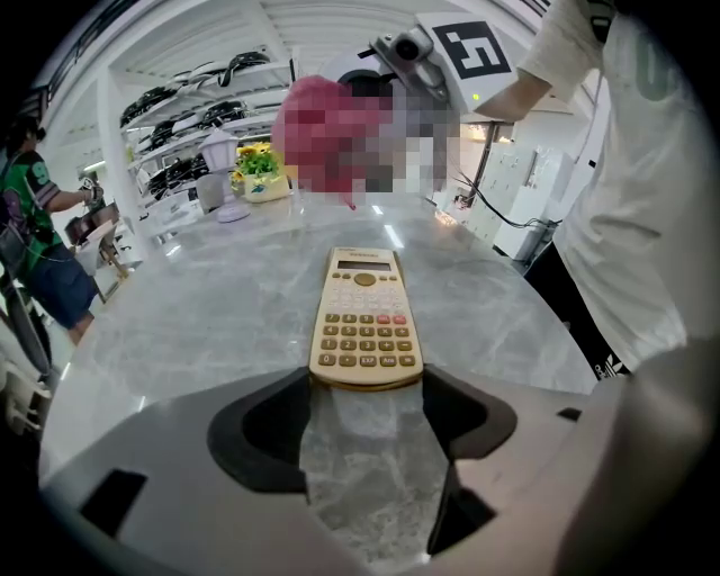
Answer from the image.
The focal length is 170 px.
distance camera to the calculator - 12.1 centimetres
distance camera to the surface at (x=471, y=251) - 27.4 centimetres
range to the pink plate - not found
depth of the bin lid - not in view
